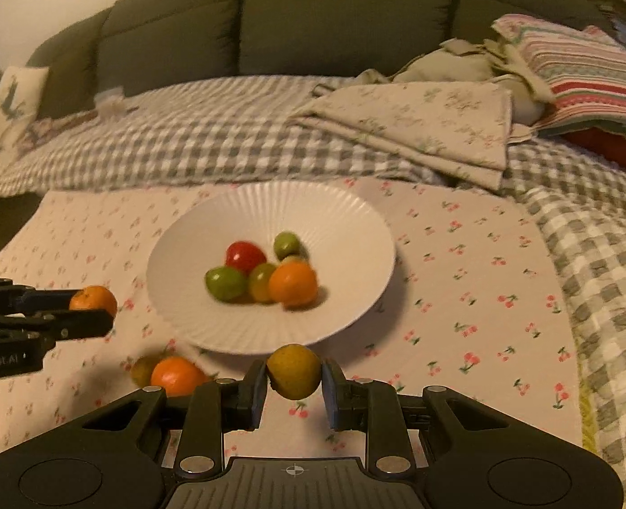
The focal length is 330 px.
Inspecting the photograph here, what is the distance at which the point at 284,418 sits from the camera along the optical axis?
202 millimetres

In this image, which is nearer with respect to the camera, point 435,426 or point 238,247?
point 435,426

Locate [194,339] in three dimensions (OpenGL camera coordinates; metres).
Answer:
(-0.079, -0.056, -0.210)

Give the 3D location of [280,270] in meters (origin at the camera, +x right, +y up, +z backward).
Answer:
(-0.024, -0.012, -0.249)

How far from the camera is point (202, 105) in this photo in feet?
1.947

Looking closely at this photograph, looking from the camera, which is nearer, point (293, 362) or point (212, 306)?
point (293, 362)

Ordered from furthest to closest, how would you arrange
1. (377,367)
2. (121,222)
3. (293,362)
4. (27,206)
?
(27,206), (121,222), (377,367), (293,362)

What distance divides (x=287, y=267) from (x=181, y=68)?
0.928 meters

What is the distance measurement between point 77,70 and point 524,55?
4.576 ft

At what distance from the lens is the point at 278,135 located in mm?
448

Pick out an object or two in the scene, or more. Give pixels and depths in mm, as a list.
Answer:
- yellow-green fruit (294, 370): 117 mm
- plate (339, 227): 315 mm

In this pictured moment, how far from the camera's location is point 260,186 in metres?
0.358

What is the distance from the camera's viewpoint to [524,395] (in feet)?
0.606

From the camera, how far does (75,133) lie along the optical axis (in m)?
0.665

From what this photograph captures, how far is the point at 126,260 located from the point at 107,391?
168mm

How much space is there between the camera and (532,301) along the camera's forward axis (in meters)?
0.234

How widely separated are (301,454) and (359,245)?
0.584ft

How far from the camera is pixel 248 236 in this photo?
1.093ft
